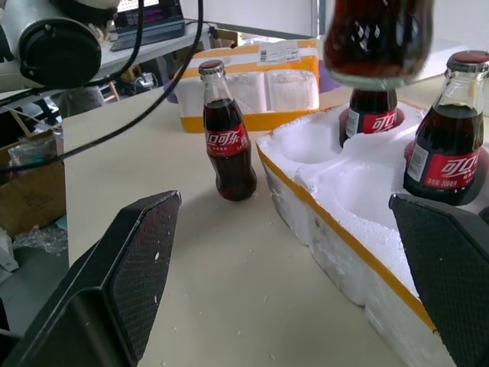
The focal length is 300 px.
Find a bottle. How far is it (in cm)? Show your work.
Pixel: (226, 134)
Edge pixels: (215, 60), (237, 201)
Size in pixels = sqrt((237 - 215)^2 + (201 - 60)^2) = 143 px
True size ≈ 17.3 cm
Distance = focal length * true size / size in pixels = 300 * 17.3 / 143 = 36.3 cm
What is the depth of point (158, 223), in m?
0.082
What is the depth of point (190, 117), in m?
0.545
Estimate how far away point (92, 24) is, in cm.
27.3
